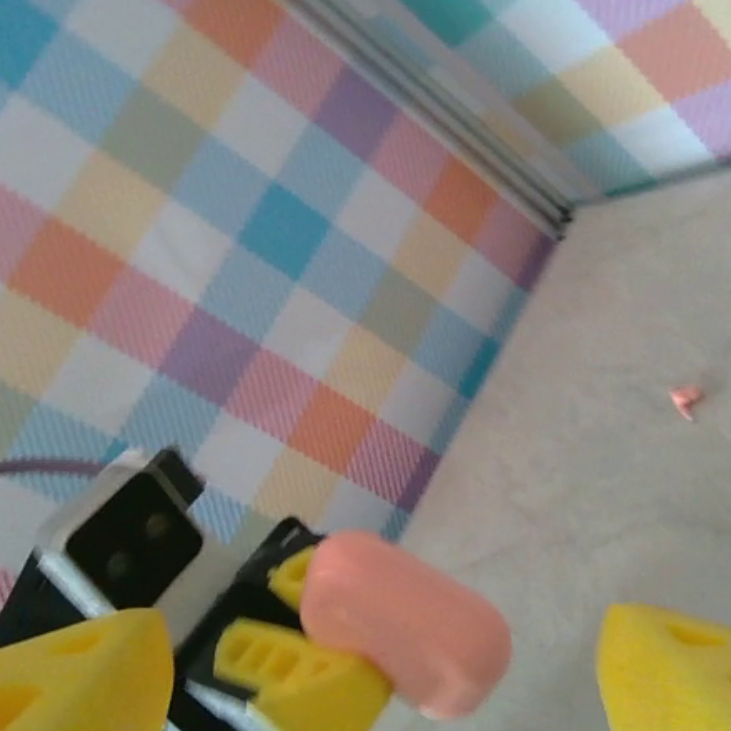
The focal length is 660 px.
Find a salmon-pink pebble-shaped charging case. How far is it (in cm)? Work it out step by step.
Position in the image: (377, 603)
Endpoints: (311, 559), (494, 683)
Span in pixels = sqrt((494 - 311)^2 + (683 - 559)^2) = 221 px
Physical span: about 5.7 cm
Distance = focal length * physical span / span in pixels = 660 * 5.7 / 221 = 17.0 cm
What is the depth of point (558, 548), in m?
0.57
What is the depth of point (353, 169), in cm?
80.6
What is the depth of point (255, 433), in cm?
78.3
